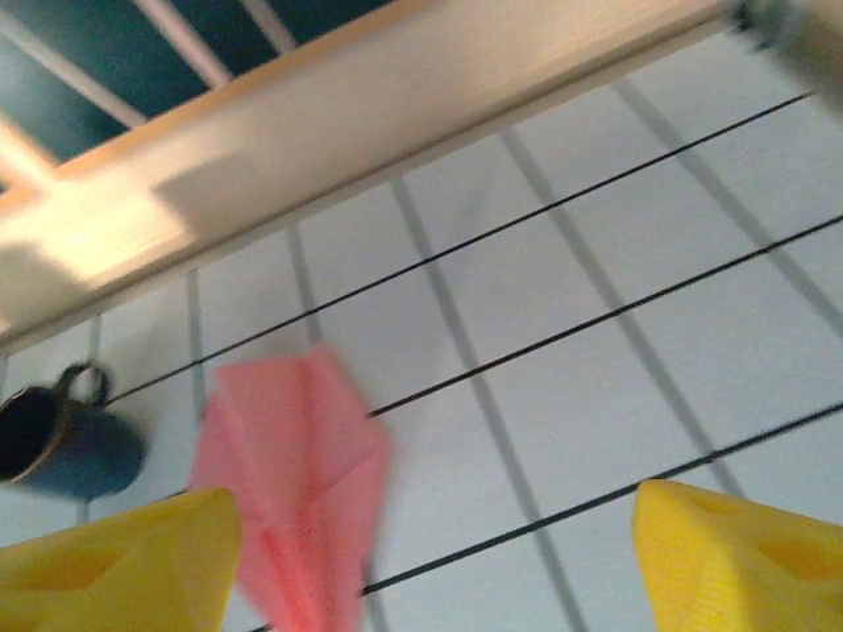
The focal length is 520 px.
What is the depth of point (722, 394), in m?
0.290
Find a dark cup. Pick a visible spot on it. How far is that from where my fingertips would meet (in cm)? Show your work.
Where the fingertips would meet: pixel (432, 513), depth ≈ 9.3 cm
Dark cup: pixel (66, 447), depth ≈ 31.6 cm
Ahead = object depth - fingertip depth = 31.6 - 9.3 = 22.3 cm
Right of the fingertips ≈ -22.0 cm
Down from the fingertips ≈ 4.3 cm
Total distance = √(ahead² + right² + down²) = √(22.3² + (-22.0)² + 4.3²) = 31.6 cm
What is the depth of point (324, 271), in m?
0.417
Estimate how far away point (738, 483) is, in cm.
26.7
